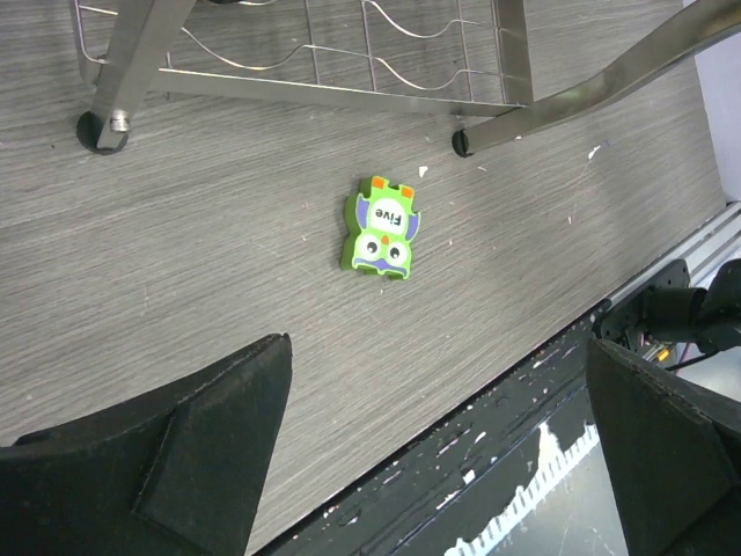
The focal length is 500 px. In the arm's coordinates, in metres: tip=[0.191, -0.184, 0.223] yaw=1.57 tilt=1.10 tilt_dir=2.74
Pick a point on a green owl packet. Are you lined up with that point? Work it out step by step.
Green owl packet: pixel (382, 220)
Where the gripper would land if lowered straight down: (238, 331)
Gap right in the image ≈ 0.091 m
Gap up in the image ≈ 0.079 m
Image right, in the arm's axes = (cos(yaw), sin(yaw)) = (cos(1.57), sin(1.57)) = (0.001, 1.000)
Image up, in the arm's axes = (-sin(yaw), cos(yaw)) = (-1.000, 0.001)
Move = gap right × image right + gap up × image up = 0.091 × (0.001, 1.000) + 0.079 × (-1.000, 0.001) = (-0.079, 0.091) m
Goal = tip + move = (0.191, -0.184) + (-0.079, 0.091) = (0.112, -0.093) m
Length of the move = √((-0.079)² + 0.091²) = 0.121 m
Lined up (within 0.02 m)? 0.121 ≥ 0.02, so no
